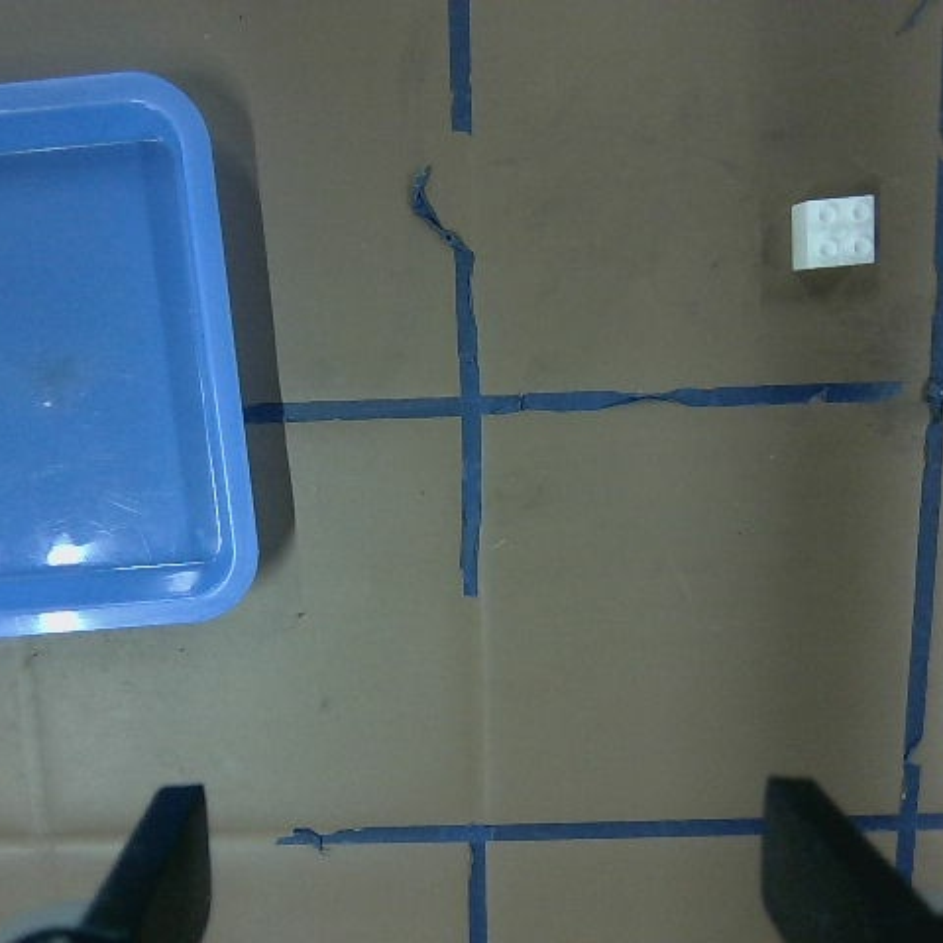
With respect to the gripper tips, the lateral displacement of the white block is 19 cm to the right.
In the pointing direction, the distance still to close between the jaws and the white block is 29 cm.
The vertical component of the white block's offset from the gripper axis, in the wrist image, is 14 cm up.
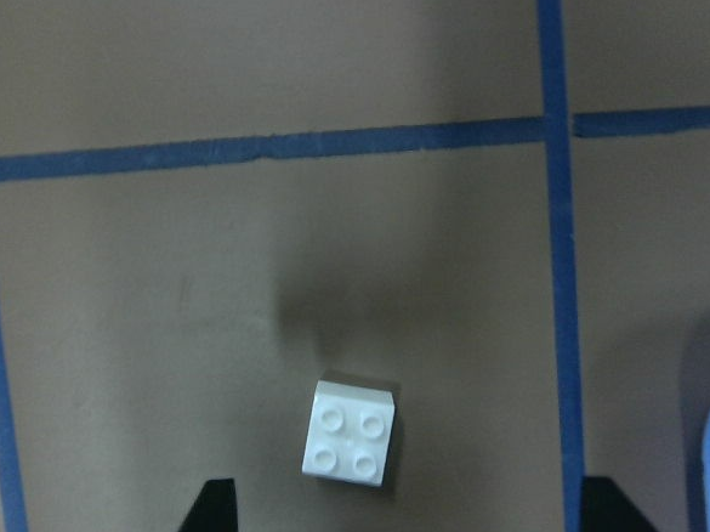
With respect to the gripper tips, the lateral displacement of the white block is 2 cm to the left.
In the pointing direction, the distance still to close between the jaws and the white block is 6 cm.
